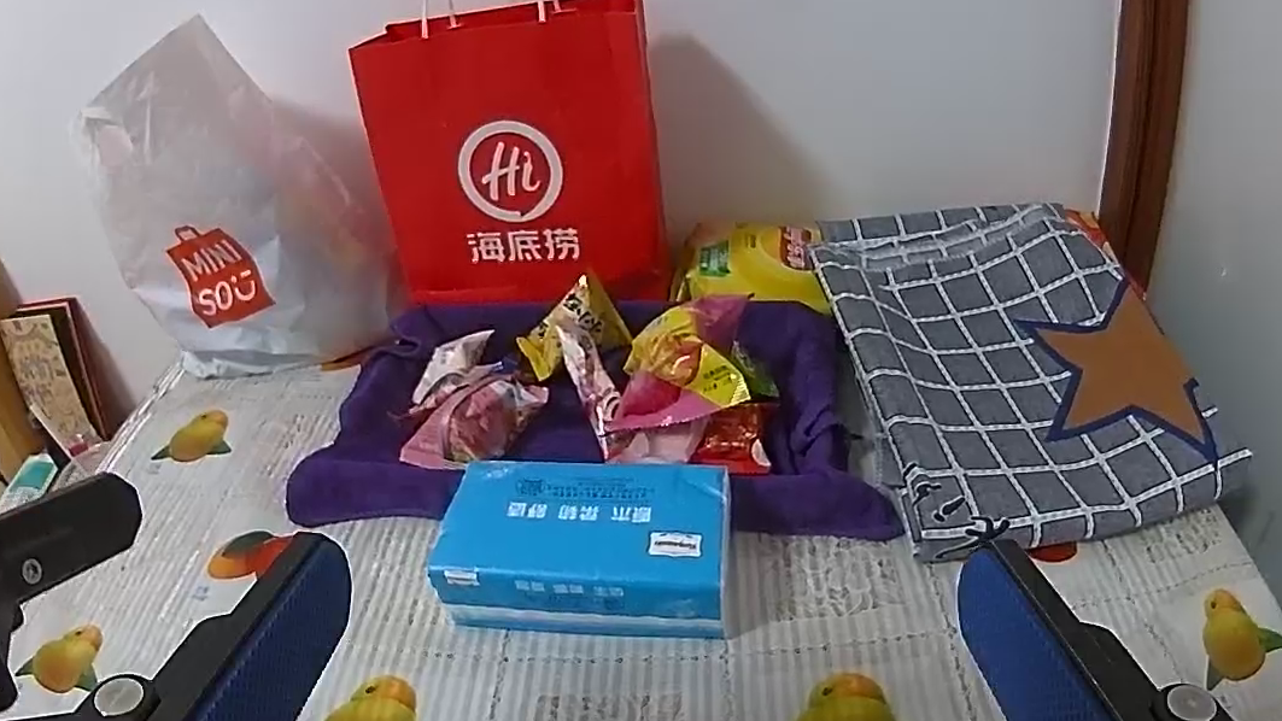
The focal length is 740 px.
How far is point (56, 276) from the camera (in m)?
0.76
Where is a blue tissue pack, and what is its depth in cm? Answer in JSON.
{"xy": [543, 546], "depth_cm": 36.8}
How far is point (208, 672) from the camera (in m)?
0.07
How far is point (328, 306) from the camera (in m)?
0.60
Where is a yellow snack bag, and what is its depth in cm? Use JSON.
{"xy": [724, 258], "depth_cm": 63.7}
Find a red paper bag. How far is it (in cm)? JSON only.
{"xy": [509, 122], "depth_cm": 54.1}
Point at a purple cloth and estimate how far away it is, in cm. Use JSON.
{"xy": [355, 476], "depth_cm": 46.0}
